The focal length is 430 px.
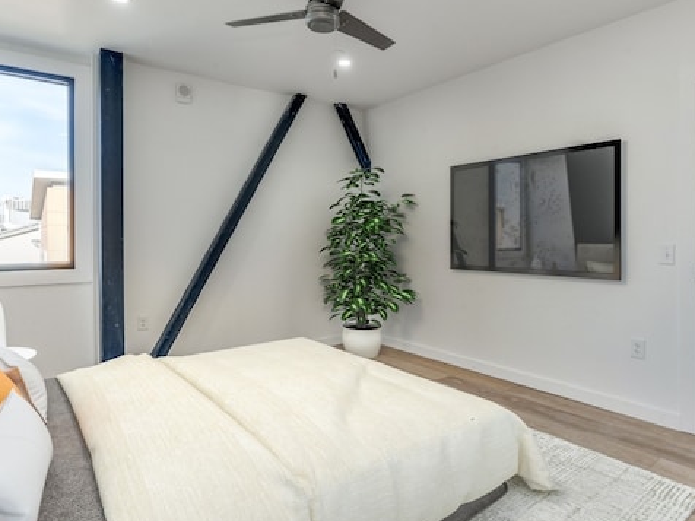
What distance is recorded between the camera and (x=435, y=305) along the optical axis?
415 centimetres

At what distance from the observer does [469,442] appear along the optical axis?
1623mm

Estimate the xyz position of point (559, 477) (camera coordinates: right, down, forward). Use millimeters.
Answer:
(1006, 1026, 2068)

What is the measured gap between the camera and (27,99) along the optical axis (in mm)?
3178

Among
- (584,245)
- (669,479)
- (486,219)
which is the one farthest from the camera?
(486,219)

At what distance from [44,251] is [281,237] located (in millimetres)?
1921

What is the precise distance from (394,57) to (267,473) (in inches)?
123

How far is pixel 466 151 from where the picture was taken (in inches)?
148

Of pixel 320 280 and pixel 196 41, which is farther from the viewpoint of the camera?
pixel 320 280

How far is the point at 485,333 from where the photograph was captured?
370 cm

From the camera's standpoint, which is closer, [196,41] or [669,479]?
[669,479]

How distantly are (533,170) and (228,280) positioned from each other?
108 inches

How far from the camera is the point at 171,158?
3640mm

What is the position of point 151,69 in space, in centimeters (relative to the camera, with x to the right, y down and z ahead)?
(-161, -157, 350)

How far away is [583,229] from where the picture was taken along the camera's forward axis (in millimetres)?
2984

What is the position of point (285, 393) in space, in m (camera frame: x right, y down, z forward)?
(-0.26, 0.56, 1.84)

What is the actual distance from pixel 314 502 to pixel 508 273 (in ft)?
8.98

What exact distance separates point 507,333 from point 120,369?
2.80 metres

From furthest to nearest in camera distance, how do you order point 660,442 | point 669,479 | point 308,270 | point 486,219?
point 308,270, point 486,219, point 660,442, point 669,479

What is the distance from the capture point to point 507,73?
3.41m

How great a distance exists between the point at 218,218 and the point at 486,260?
2.39 meters

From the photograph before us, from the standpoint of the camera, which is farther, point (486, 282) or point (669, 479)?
point (486, 282)

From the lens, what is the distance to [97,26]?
2.82 m
